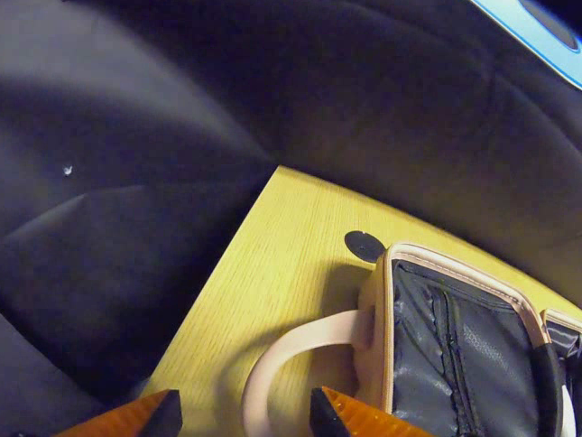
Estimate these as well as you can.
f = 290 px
From this vantage point, how far off is the open suitcase seen at 466,357 (mm)? A rough figure will do.
Answer: 175
i need the depth for pixel 398,90
Use mm. A rough figure will do.
Answer: 267
Tell me how far it is between the open suitcase seen at 466,357 and the wooden table seen at 259,294. Use mm. A rough figure will do.
Answer: 183
Work out how far pixel 224,110 is from pixel 210,228. Use mm. A rough figure will do.
Answer: 180
Find the distance between the wooden table seen at 259,294 and the camera. Use mm. A rough figure will do.
Answer: 225
Pixel 210,228 is it farther from camera than pixel 228,88? Write 1 for yes and 0 for no.
Answer: 1
